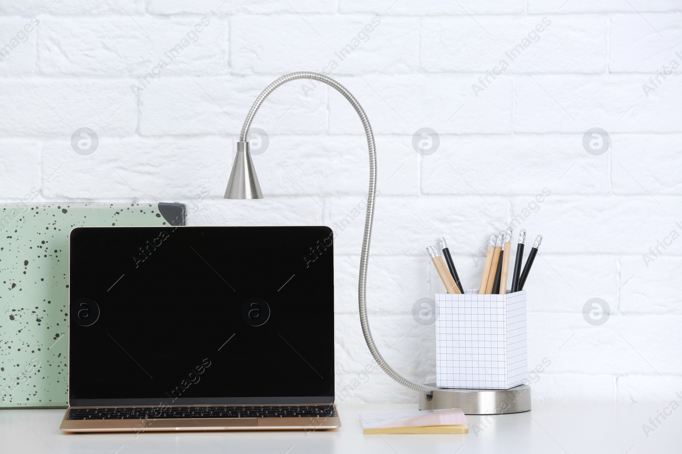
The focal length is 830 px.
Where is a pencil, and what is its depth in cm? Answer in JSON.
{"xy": [505, 261], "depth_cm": 91.4}
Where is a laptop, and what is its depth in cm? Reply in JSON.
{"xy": [200, 328], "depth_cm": 87.4}
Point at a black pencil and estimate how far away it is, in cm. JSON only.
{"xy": [518, 261], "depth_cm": 91.6}
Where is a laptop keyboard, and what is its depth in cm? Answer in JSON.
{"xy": [203, 411], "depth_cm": 84.2}
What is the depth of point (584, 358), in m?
0.953
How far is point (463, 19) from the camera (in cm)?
95.3
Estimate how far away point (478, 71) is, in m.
0.954
